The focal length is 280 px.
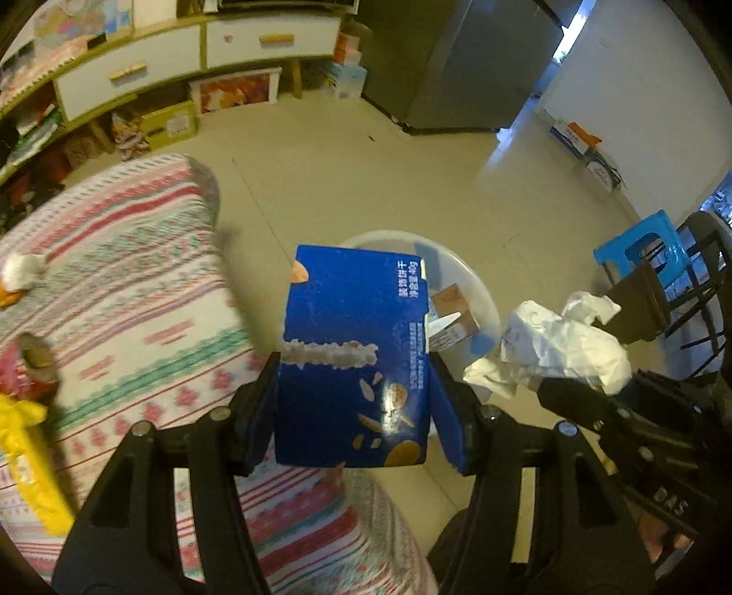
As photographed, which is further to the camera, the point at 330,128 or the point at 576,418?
the point at 330,128

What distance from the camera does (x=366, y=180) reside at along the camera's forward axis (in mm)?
746

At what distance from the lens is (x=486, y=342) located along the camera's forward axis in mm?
249

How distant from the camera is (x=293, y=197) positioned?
655 millimetres

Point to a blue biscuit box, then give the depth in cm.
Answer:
[357,357], 10.0 cm

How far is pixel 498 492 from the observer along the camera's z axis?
4.4 cm

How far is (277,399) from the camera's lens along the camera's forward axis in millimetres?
93

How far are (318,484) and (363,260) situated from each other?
140 millimetres

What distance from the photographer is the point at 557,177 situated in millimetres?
1237

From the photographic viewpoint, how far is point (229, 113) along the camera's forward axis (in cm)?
79.3

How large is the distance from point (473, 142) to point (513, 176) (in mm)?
237

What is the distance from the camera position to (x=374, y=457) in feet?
0.29

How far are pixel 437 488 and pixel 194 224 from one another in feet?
1.84

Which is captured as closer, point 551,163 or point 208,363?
point 208,363

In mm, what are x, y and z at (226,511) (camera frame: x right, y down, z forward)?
(-26, 45, 39)

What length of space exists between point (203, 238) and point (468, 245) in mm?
678

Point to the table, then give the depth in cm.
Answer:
(137, 320), 15.9 cm

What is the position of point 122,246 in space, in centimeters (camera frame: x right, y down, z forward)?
(-19.5, -3.5, 17.8)

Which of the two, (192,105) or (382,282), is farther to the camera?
(192,105)
